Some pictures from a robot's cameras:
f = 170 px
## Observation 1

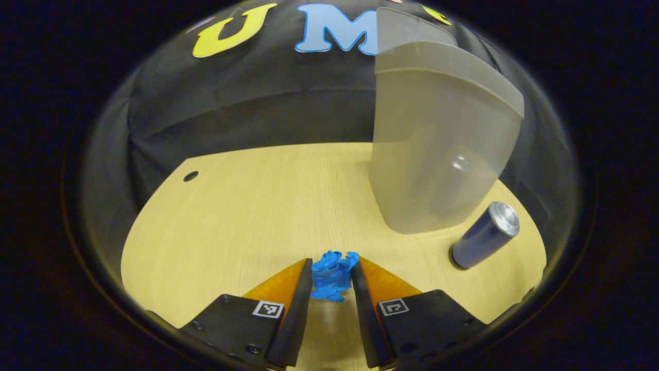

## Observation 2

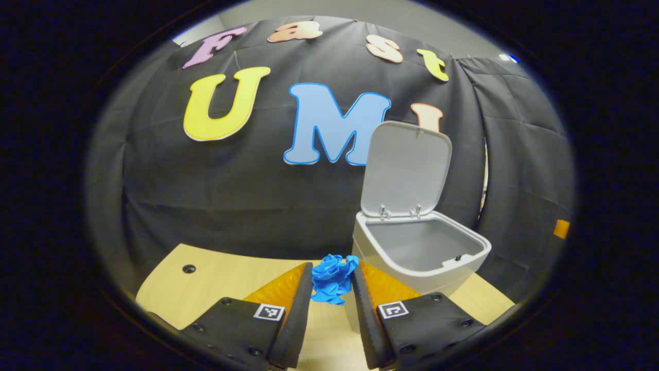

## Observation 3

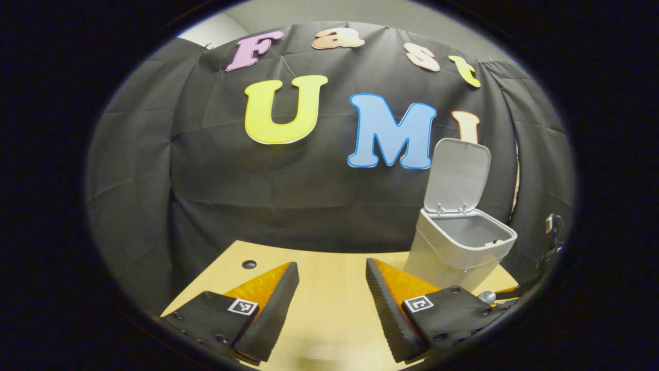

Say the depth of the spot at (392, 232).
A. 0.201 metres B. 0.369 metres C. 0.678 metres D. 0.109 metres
C. 0.678 metres
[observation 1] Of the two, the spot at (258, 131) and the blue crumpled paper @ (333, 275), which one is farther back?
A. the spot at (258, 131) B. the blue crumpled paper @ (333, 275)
A. the spot at (258, 131)
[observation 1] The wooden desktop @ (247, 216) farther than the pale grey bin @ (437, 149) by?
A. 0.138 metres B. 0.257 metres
A. 0.138 metres
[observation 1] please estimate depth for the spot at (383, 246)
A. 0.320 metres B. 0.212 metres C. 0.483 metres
B. 0.212 metres
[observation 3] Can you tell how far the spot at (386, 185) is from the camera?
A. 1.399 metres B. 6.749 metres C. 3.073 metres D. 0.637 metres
D. 0.637 metres
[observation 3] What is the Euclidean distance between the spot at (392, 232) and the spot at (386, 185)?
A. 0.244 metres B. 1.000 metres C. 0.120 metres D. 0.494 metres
A. 0.244 metres
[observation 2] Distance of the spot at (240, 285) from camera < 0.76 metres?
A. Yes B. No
A. Yes
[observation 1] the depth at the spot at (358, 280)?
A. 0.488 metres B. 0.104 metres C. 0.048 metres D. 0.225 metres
B. 0.104 metres
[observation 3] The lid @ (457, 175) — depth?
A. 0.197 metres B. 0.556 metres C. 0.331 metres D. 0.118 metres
C. 0.331 metres
